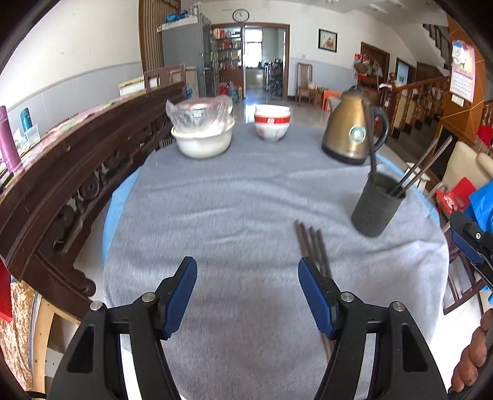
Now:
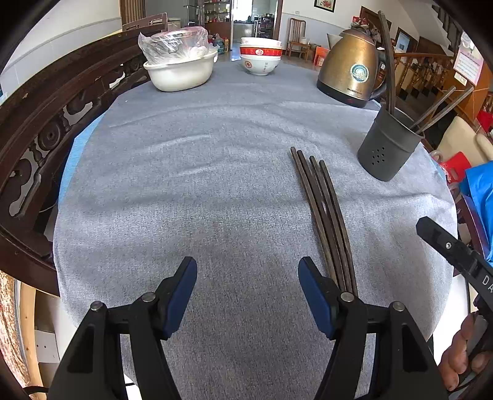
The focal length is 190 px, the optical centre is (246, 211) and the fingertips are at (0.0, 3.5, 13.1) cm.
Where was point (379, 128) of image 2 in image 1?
[366, 198]
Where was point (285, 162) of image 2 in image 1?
[290, 232]
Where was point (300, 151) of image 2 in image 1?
[302, 223]
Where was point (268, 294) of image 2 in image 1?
[275, 327]
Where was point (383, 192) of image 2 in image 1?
[370, 248]
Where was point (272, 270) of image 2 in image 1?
[278, 312]
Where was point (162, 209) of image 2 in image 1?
[200, 269]
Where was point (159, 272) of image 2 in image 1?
[199, 312]
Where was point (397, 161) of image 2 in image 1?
[382, 221]
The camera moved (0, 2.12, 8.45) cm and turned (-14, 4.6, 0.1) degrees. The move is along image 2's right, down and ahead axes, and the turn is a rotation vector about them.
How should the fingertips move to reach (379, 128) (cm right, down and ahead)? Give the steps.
Same point in image 1: (366, 198)
Lens distortion: too large to triangulate
Estimated depth ≈ 19.2 cm
Right of the camera ≈ 18.1 cm
Down from the camera ≈ -11.3 cm
From the fingertips = (right, down, depth) - fingertips = (18.1, -11.3, 19.2) - (0.0, 3.5, 13.1) = (18.1, -14.8, 6.1) cm
Between the fingers? no
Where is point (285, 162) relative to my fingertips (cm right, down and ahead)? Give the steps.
Same point in image 1: (290, 232)
Lens distortion: too large to triangulate
Estimated depth ≈ 23.9 cm
Right of the camera ≈ 5.1 cm
Down from the camera ≈ -6.5 cm
From the fingertips = (right, down, depth) - fingertips = (5.1, -6.5, 23.9) - (0.0, 3.5, 13.1) = (5.1, -10.0, 10.8) cm
Between the fingers? no
